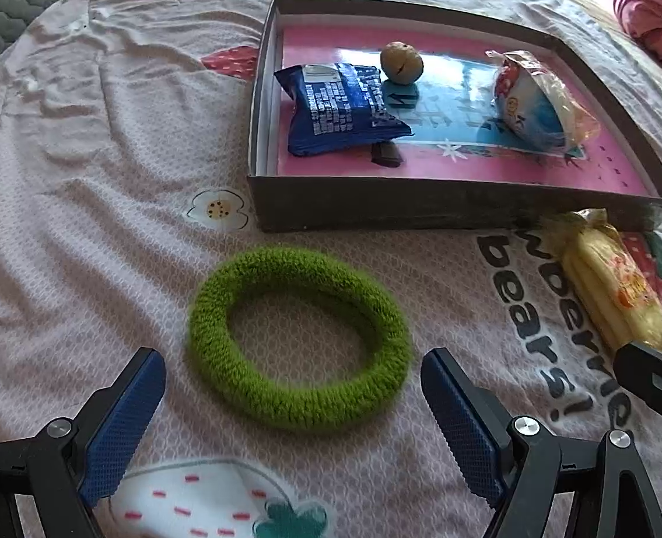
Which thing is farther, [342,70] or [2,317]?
[342,70]

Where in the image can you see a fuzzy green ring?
(298, 338)

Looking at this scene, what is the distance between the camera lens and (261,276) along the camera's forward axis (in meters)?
0.133

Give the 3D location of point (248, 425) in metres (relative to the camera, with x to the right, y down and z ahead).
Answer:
(-0.027, 0.055, 0.115)

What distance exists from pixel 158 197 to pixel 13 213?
101 mm

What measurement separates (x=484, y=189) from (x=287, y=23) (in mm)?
237

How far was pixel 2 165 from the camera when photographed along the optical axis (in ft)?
0.553

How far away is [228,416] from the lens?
0.115 meters

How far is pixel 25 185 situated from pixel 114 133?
70 millimetres

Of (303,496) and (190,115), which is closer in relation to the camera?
(303,496)

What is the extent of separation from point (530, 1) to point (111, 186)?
2.055 feet

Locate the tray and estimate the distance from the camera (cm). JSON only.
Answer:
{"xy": [419, 206], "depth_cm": 15.9}

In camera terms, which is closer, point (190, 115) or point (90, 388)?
point (90, 388)

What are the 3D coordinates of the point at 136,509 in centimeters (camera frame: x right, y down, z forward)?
(-6.1, 8.0, 8.5)

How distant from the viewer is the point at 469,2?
331 millimetres

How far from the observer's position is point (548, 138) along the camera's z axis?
17.9 cm

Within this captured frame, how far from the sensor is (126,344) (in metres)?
0.124

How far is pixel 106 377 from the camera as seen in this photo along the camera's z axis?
0.116m

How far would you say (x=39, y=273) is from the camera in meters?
0.133
